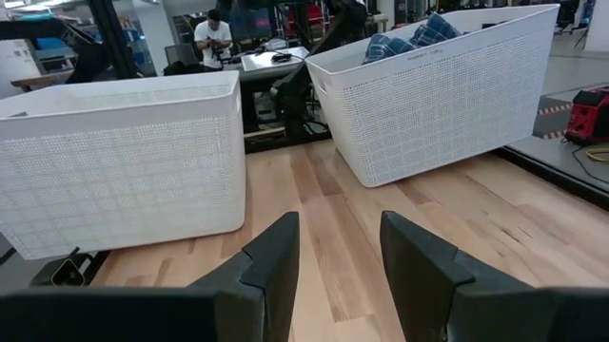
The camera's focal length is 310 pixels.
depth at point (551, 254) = 0.4 meters
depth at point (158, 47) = 4.9 meters
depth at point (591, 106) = 2.3 meters
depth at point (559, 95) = 3.6 meters
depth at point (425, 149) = 0.5 meters
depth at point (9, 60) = 3.3 meters
